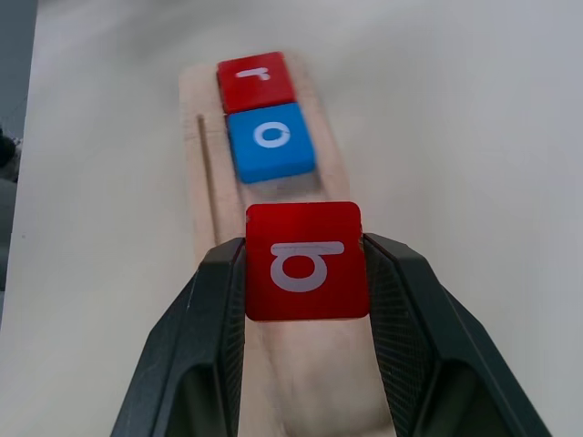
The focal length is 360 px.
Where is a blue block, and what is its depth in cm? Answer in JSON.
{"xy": [271, 147], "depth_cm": 14.1}
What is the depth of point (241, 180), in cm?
14.1
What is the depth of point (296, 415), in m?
0.111
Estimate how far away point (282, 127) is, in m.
0.145
